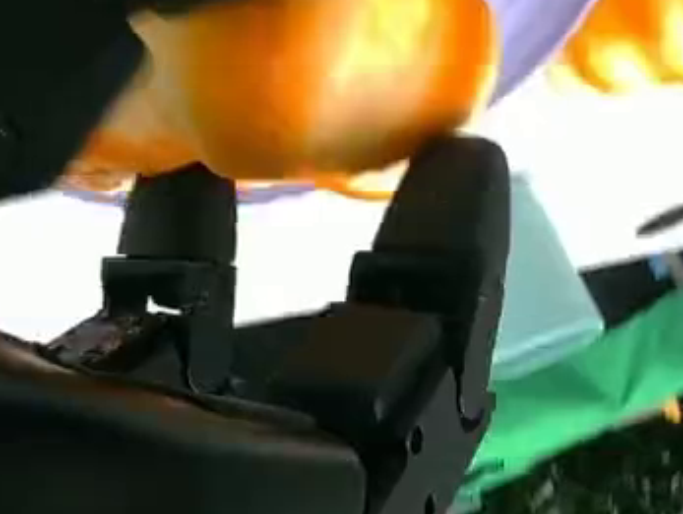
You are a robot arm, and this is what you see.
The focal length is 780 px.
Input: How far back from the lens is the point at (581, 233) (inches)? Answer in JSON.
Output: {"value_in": 22.4}
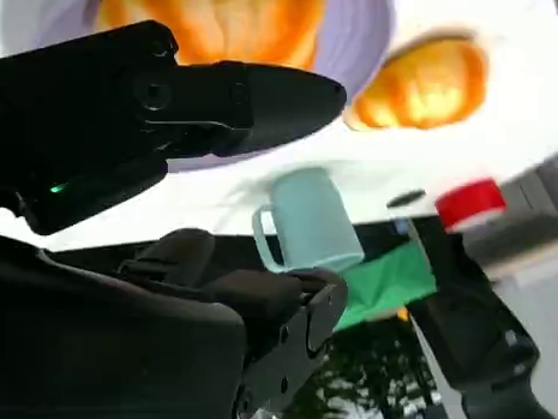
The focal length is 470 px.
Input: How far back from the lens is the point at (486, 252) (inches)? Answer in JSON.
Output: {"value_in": 70.6}
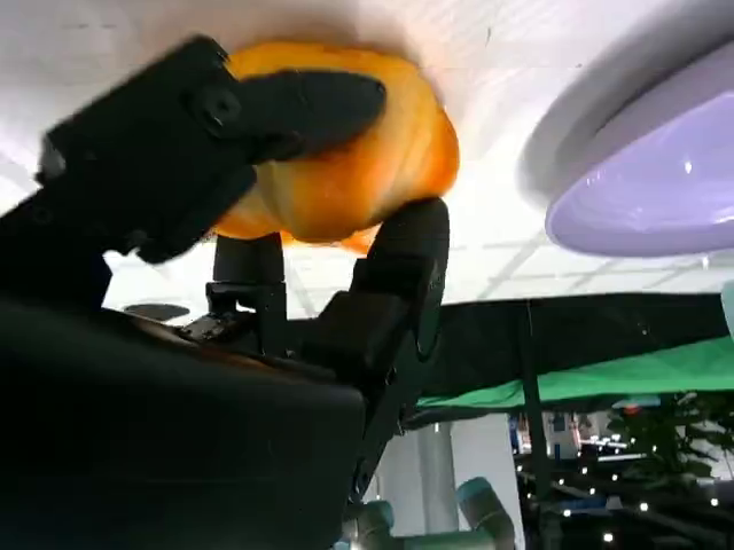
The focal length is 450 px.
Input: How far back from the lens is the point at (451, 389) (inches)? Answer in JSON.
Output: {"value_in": 29.9}
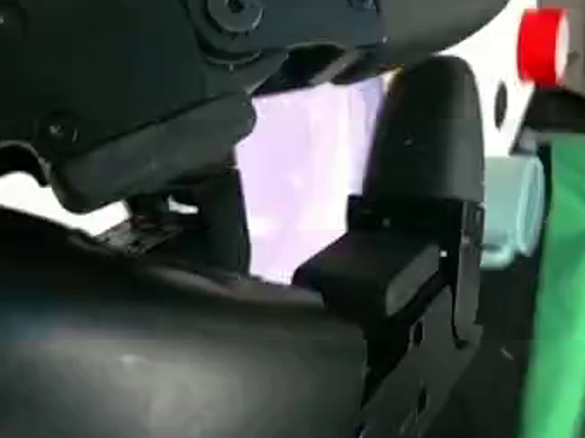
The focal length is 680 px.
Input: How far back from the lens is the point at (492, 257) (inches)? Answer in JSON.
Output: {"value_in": 20.4}
